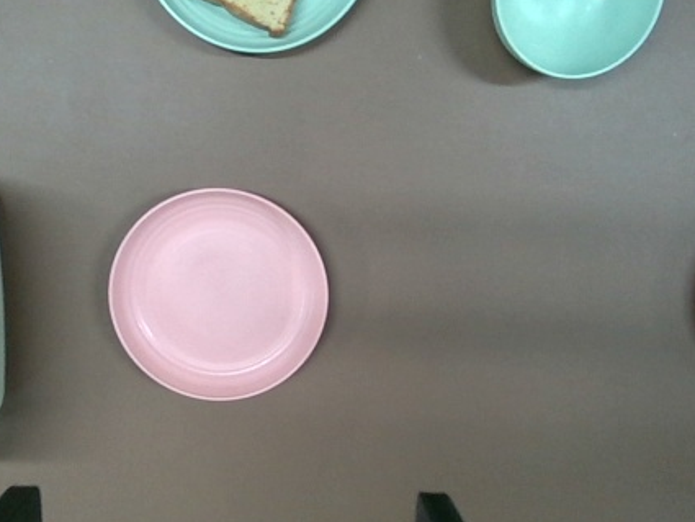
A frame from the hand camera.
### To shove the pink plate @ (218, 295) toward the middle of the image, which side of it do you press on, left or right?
left

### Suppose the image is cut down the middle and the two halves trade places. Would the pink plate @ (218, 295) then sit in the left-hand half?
no

